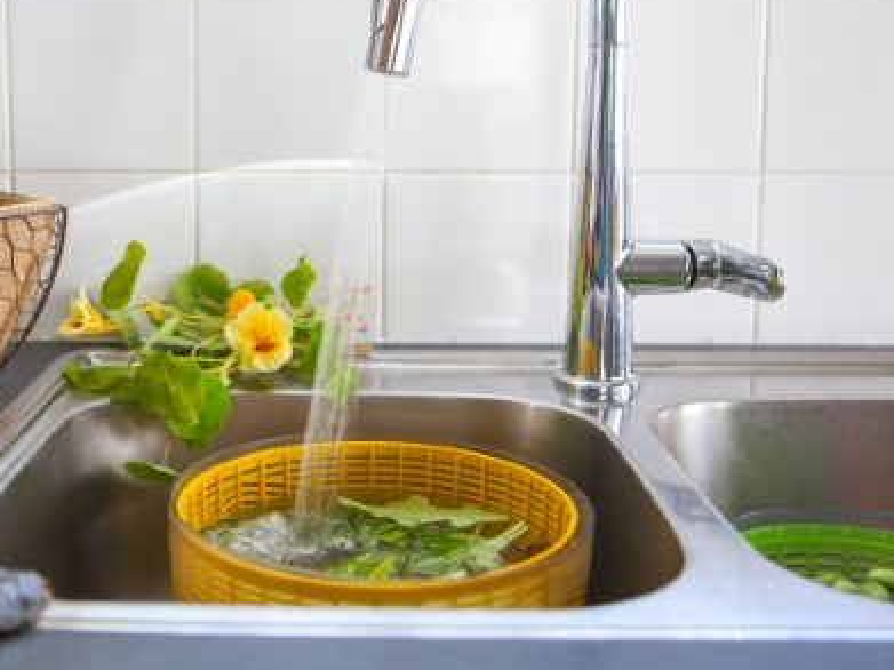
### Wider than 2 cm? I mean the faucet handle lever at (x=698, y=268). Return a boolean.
True

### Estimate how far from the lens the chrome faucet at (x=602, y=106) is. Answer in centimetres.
106.2 cm

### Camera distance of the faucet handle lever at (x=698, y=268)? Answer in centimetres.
105.6 cm

